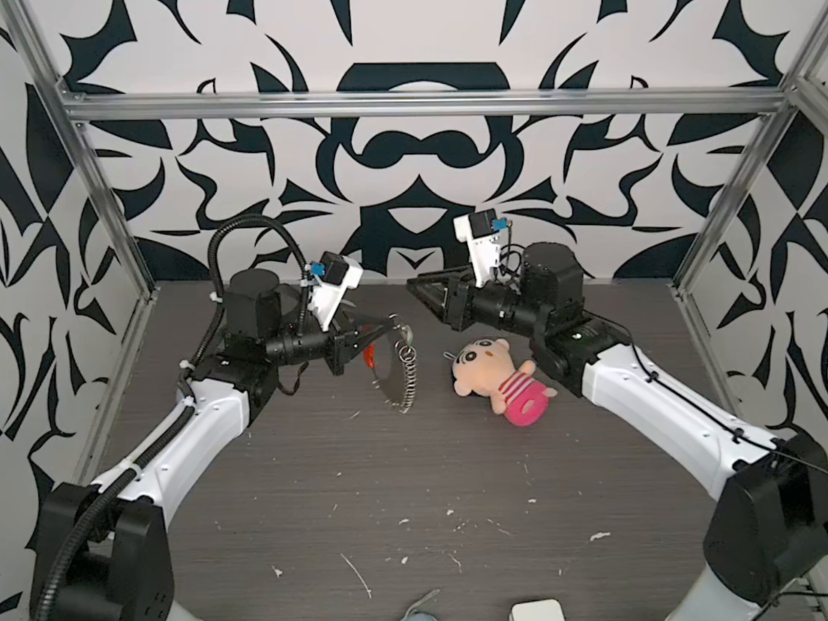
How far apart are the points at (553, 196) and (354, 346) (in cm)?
60.1
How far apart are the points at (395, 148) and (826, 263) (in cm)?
72.9
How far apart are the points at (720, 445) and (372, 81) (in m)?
0.766
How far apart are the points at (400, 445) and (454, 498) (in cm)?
13.1
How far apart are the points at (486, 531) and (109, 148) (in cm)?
94.4
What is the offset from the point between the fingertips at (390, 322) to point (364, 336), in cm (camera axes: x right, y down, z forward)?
-3.6, 1.9, -0.9
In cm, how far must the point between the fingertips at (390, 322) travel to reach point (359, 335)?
4.6
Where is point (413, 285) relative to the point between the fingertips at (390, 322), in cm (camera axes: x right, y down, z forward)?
3.1, -5.0, -1.7
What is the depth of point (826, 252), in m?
0.887
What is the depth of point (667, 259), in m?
1.243
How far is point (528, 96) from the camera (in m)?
0.976
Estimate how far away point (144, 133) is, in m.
1.010
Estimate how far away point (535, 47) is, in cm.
91.0
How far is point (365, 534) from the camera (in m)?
0.896
